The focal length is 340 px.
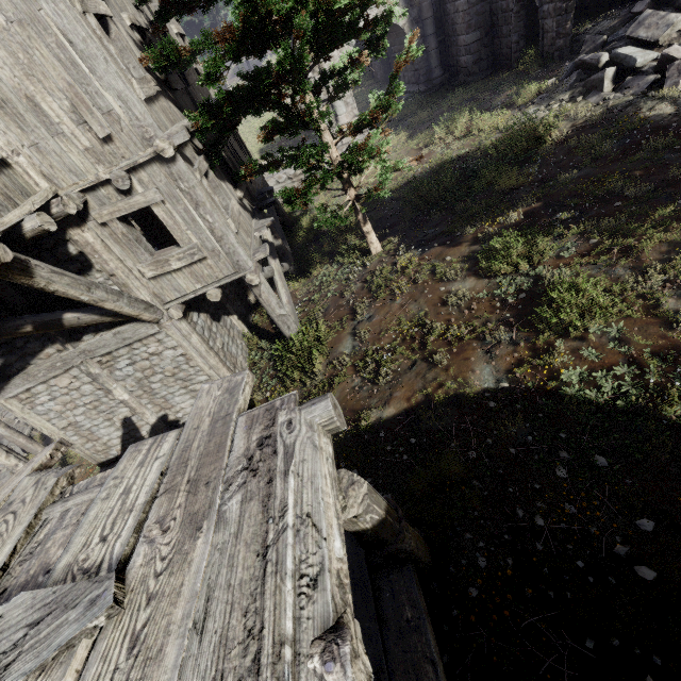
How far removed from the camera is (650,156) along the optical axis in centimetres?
724

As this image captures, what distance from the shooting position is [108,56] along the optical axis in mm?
5402

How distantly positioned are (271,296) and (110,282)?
11.1ft

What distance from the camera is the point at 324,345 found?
8.81 m

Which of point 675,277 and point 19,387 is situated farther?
point 19,387

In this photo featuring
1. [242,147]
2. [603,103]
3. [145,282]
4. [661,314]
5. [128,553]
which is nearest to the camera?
[128,553]

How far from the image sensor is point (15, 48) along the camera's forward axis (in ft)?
16.7

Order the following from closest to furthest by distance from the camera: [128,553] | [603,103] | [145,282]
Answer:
[128,553] → [145,282] → [603,103]

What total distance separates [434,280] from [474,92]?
42.4ft

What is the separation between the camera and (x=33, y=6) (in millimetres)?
4875

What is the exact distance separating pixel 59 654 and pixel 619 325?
686 centimetres

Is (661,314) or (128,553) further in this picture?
(661,314)

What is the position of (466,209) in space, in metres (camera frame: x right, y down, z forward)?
(3.58, -3.74, 9.68)

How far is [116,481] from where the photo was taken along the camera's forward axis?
2.42m

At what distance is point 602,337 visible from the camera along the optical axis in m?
5.27

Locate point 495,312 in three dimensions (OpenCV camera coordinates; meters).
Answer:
(3.09, -0.56, 6.79)

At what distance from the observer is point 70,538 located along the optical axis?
209cm

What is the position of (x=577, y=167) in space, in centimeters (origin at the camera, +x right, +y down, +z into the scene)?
(575, -420, 827)

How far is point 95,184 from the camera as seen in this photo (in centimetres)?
629

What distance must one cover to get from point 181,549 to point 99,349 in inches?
317

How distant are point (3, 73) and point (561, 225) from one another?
10088 millimetres

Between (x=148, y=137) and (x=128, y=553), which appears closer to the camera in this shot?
(x=128, y=553)

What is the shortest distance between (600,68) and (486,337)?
414 inches
